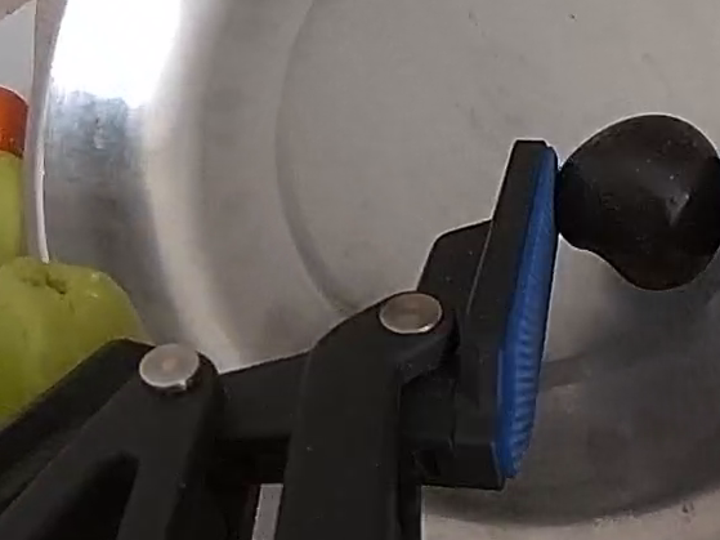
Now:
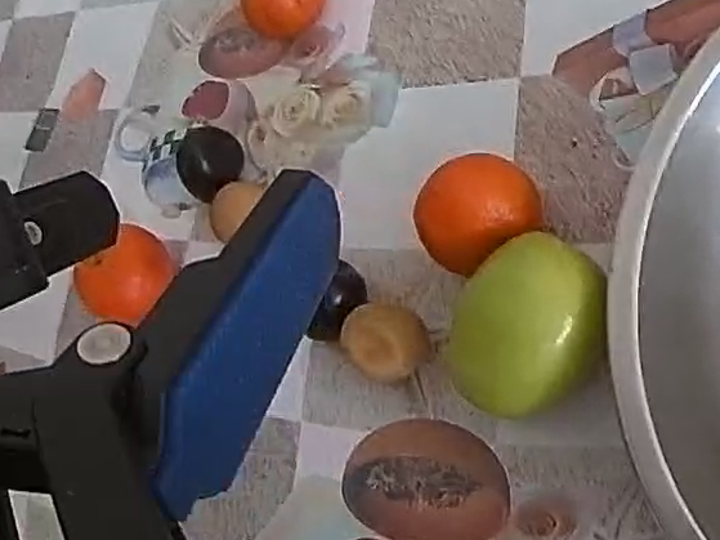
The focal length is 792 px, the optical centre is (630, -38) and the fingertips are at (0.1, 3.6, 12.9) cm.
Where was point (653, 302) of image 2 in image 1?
[67, 205]
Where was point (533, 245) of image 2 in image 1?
[0, 164]
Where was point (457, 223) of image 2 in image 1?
out of view
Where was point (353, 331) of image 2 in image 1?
out of view
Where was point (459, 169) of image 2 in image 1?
out of view
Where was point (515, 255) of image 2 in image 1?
out of view
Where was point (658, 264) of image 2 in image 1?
[67, 166]
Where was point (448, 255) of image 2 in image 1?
out of view
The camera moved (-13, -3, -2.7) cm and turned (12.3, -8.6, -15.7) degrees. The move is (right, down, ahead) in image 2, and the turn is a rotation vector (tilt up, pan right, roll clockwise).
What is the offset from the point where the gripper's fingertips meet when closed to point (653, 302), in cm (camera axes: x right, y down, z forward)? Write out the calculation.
In image 1: (67, 205)
Lens distortion: too large to triangulate
Depth by eye ~ 17.9 cm
Right of the camera ~ 0.6 cm
Down from the camera ~ 8.2 cm
From the fingertips = (right, down, depth) - fingertips = (0.6, 8.2, 17.9) - (0.1, 3.6, 12.9) = (0.5, 4.6, 5.0) cm
If I closed now, would that point be between the fingertips? no
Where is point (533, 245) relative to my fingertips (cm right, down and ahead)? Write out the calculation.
In image 1: (0, 164)
Lens distortion: too large to triangulate
Depth by eye ~ 18.9 cm
Right of the camera ~ -2.4 cm
Down from the camera ~ 7.1 cm
From the fingertips = (right, down, depth) - fingertips = (-2.4, 7.1, 18.9) - (0.1, 3.6, 12.9) = (-2.5, 3.5, 6.0) cm
If I closed now, would that point be between the fingertips? no
